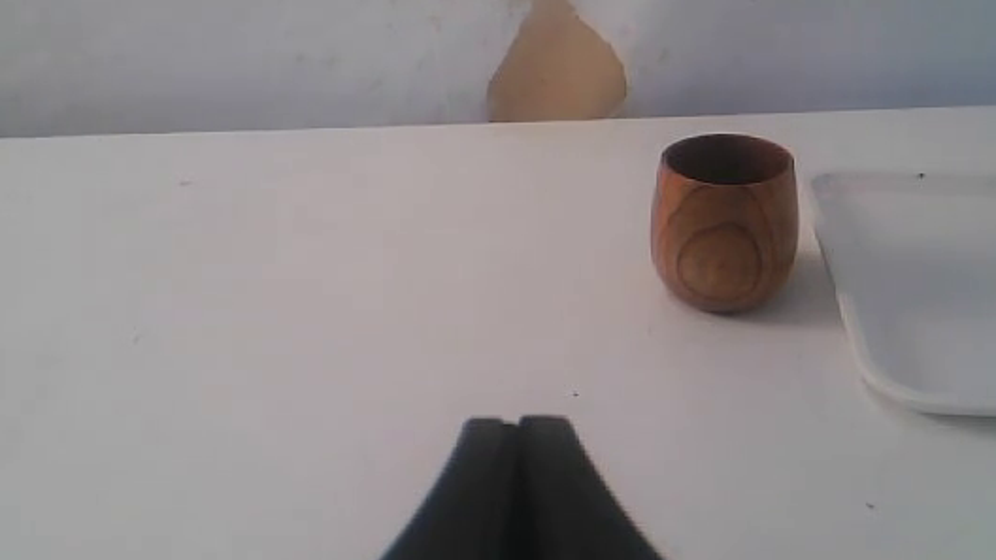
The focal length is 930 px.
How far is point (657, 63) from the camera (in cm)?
62.7
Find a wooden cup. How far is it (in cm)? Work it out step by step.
Position in the image: (723, 217)
Edges: (651, 223), (796, 223)
Size in pixels = 796 - 651 = 145 px
Actual size: about 6.1 cm
Distance from the camera = focal length * actual size / size in pixels = 930 * 6.1 / 145 = 39.1 cm
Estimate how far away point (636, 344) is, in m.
0.396
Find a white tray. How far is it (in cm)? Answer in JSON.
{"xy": [970, 278], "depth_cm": 42.8}
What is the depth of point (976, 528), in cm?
29.5
